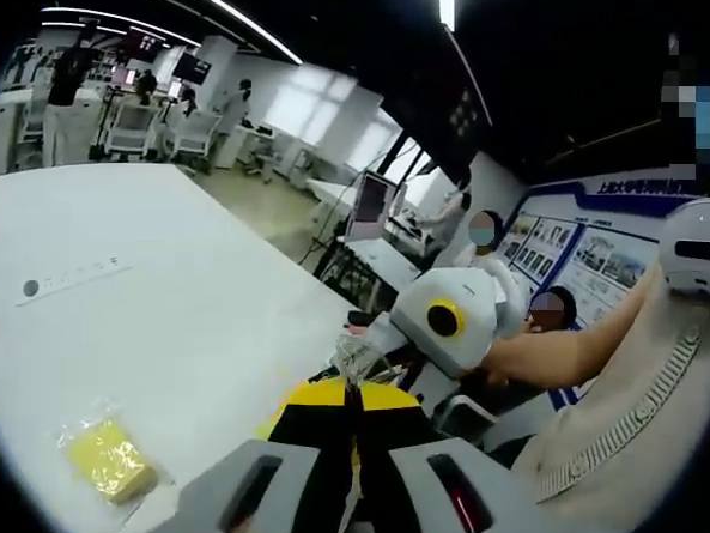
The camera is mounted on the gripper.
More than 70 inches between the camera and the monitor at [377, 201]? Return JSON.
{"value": false}
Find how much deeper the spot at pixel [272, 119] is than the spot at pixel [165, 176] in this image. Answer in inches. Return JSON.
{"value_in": 151.1}
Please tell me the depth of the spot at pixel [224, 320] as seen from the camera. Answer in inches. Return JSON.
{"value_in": 16.6}
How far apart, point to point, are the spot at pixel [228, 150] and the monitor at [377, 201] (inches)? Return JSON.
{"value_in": 144.5}
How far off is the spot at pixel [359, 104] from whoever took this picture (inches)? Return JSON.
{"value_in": 168.2}
